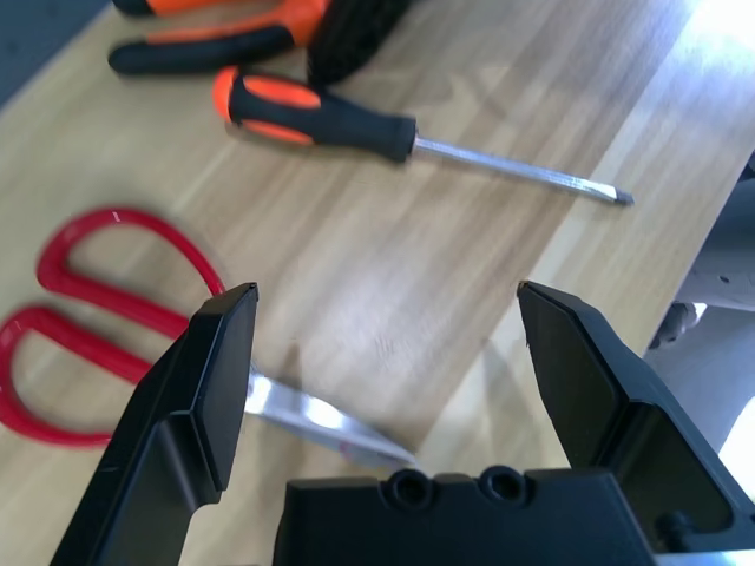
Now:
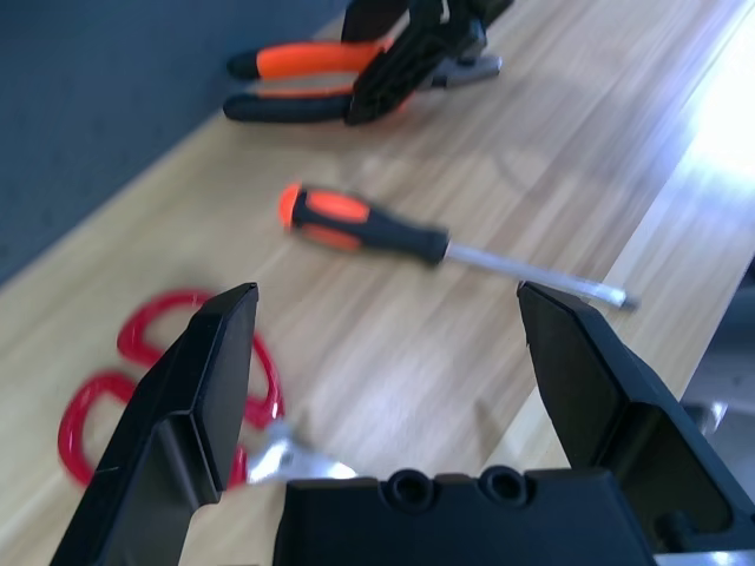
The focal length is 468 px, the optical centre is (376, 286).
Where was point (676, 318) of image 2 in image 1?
[670, 210]
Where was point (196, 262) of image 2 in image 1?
[122, 171]
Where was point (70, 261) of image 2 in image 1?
out of view
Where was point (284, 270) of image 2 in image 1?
[228, 176]
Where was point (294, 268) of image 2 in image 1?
[239, 172]
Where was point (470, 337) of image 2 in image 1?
[444, 242]
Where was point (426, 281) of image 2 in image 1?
[393, 179]
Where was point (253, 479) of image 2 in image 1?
hidden
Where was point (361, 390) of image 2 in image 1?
[325, 308]
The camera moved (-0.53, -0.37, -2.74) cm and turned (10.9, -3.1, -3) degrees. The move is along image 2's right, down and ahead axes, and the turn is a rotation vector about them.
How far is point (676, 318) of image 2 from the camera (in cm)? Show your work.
Match in image 1: (670, 210)
Lens distortion: small
With the camera's turn undone = (670, 210) rotated by (-10.9, 3.1, 3) degrees = (705, 315)
Parallax in x = 705 − 676 = 29 px
Pixels from centre = 705 − 376 = 329 px
Depth = (focal length × move right − pixels from centre × move ahead) / parallax = (468 × (-0.53) − 329 × (-2.74)) / 29 = (-248.04 − (-901.46)) / 29 = 653.42 / 29 = 22.5 cm
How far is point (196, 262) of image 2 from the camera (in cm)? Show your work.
Match in image 1: (122, 171)
Lens distortion: small
With the camera's turn undone = (122, 171) rotated by (-10.9, 3.1, 3) degrees = (164, 252)
Parallax in x = 164 − 196 = -32 px
Pixels from centre = 164 − 376 = -212 px
Depth = (focal length × move right − pixels from centre × move ahead) / parallax = (468 × (-0.53) − (-212) × (-2.74)) / (-32) = (-248.04 − 580.88) / (-32) = -828.92 / (-32) = 25.9 cm
